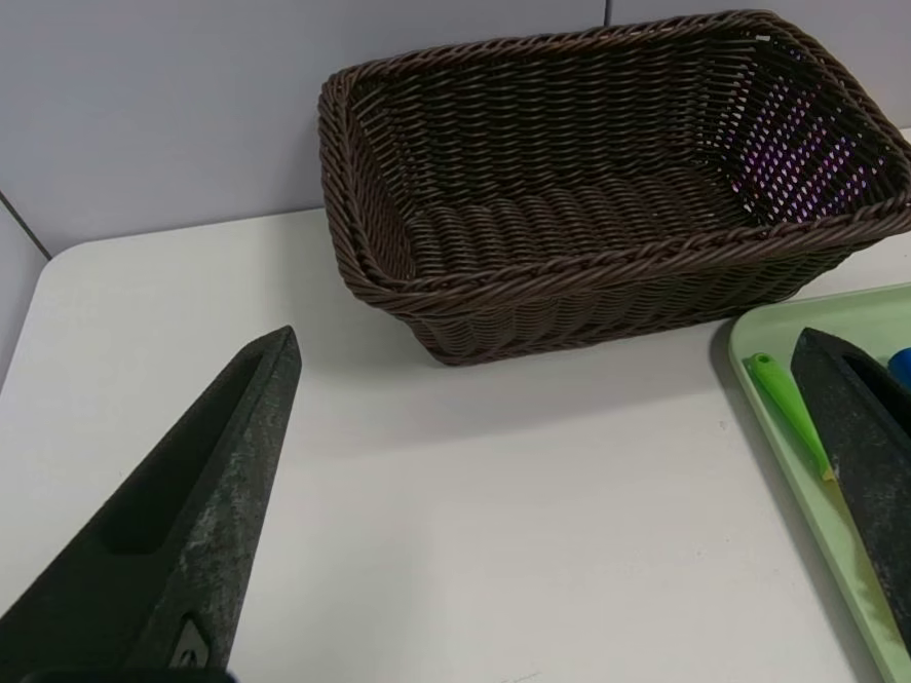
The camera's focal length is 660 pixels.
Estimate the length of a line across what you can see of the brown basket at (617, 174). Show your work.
Real size ≈ 29.5 cm
Opposite edges: (329, 226), (901, 134)
Size in pixels = √((901 − 329)² + (226 − 134)²) = 579 px
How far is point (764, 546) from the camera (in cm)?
31.9
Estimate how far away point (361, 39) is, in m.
0.402
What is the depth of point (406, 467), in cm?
35.5
